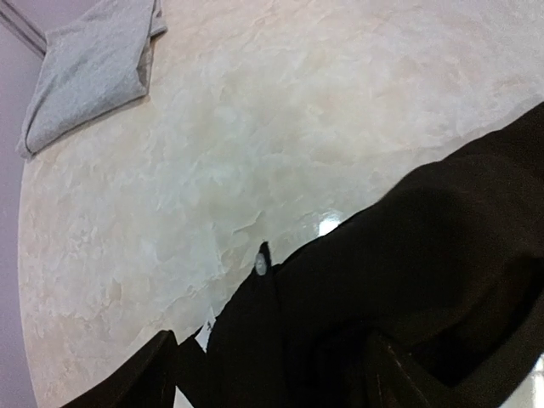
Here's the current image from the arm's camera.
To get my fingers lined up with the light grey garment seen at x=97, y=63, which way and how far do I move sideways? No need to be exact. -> 9 inches to the left.
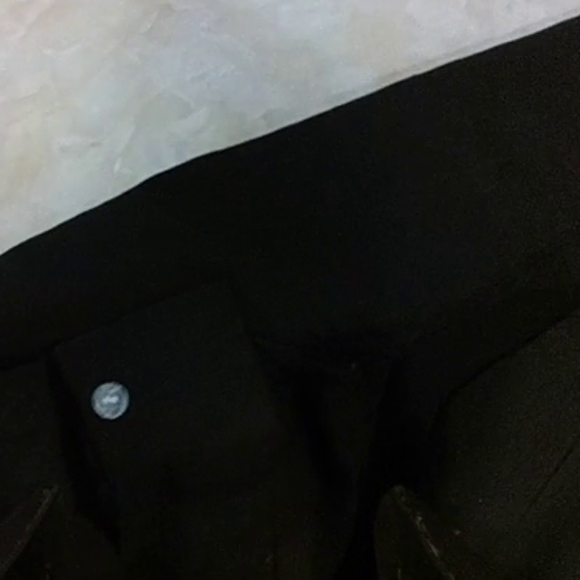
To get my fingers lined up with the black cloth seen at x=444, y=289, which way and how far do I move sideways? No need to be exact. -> 3 inches to the right.
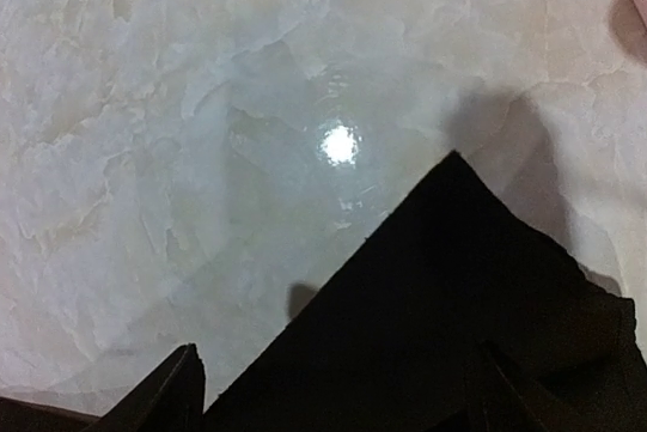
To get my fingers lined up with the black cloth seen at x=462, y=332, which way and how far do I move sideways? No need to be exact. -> 2 inches to the right.
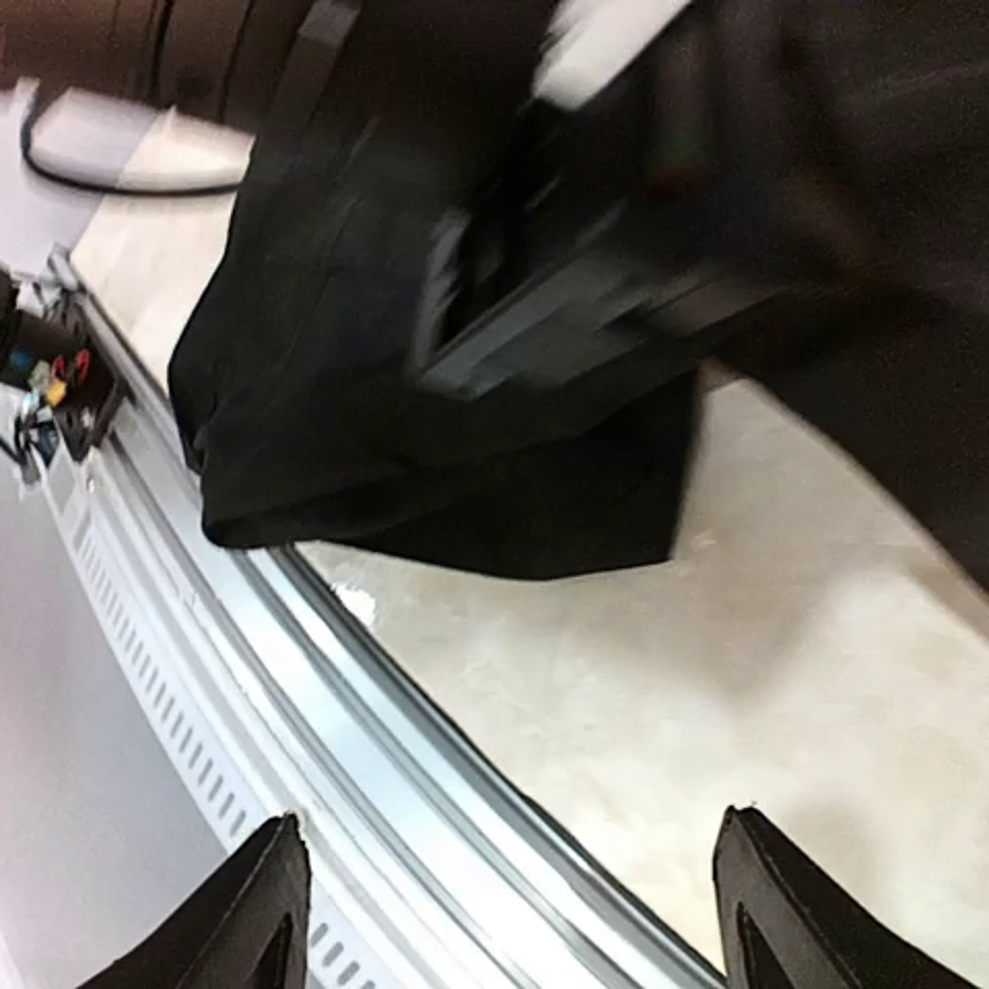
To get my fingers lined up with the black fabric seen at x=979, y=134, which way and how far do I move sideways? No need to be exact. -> 7 inches to the right.
